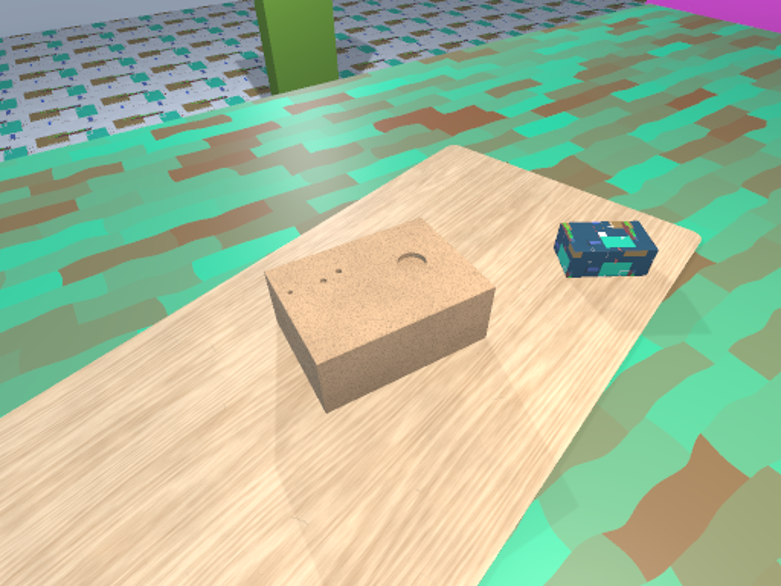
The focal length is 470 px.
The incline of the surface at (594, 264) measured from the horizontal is 90°.
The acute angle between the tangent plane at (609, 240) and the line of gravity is 90°.
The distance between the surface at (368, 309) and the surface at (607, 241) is 0.256 metres.
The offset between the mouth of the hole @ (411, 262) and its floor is 0.005 metres.
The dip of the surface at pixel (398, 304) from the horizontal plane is 0°.
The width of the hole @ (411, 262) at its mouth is 0.025 metres.
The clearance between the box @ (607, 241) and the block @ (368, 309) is 0.117 metres.
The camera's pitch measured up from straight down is 46°.
